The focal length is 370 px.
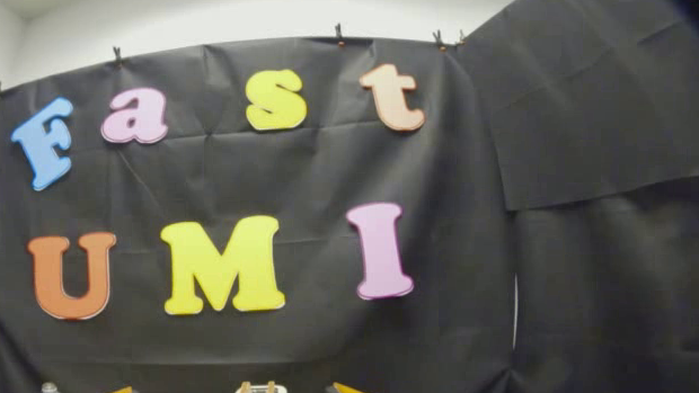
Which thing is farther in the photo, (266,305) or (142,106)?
(142,106)

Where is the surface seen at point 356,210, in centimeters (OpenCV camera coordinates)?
(2.3, 4.5, 110.5)

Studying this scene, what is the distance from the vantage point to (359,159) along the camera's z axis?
3.844ft

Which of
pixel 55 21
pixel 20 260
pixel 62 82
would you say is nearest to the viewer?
pixel 20 260

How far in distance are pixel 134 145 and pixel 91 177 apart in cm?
18.7

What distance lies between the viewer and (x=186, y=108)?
110.0cm

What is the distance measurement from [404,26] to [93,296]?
6.159ft

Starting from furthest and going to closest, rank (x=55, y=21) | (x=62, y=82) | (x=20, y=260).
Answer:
(x=55, y=21) → (x=62, y=82) → (x=20, y=260)

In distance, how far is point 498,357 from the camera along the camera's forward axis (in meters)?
1.051

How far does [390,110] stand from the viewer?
125.7 centimetres

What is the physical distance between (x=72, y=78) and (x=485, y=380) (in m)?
1.929

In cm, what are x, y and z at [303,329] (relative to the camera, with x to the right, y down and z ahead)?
(-11.5, 42.4, 95.8)

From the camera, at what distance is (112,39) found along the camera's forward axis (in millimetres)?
1416

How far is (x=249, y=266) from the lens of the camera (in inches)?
39.33

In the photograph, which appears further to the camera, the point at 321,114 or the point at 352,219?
the point at 321,114

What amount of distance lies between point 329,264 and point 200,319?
0.421 metres

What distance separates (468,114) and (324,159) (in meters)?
0.617

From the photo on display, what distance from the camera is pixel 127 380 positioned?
77.7cm

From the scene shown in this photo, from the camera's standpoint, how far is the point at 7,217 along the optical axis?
78.5 cm

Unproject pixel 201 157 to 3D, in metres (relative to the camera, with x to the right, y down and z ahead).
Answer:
(-0.454, -0.151, 1.066)

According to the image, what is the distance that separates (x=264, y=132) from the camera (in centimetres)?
114.1

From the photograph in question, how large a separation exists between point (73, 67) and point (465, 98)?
155.8cm
